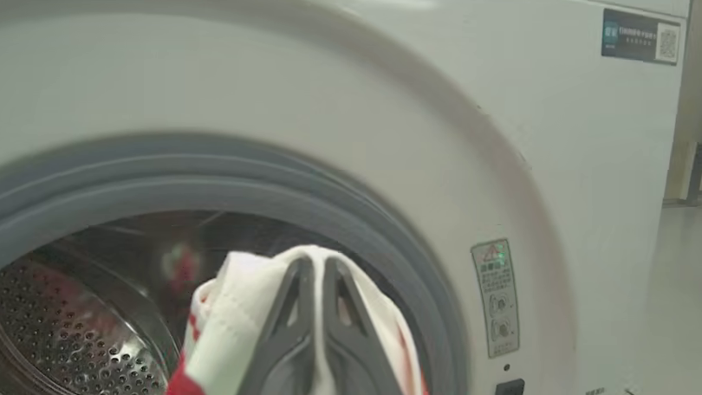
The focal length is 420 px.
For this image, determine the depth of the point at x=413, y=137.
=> 21.0 cm
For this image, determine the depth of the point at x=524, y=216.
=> 24.5 cm
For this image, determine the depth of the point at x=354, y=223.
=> 20.0 cm
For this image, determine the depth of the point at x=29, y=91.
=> 13.7 cm
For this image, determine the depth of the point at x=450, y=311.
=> 23.8 cm
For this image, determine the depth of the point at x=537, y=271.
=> 25.6 cm
